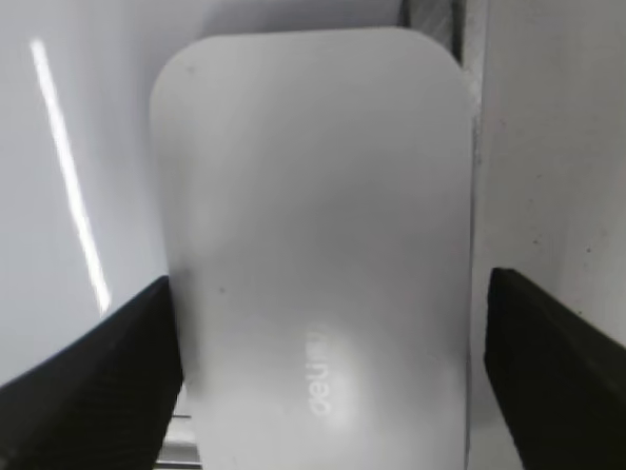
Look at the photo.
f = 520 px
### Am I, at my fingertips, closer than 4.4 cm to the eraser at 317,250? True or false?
true

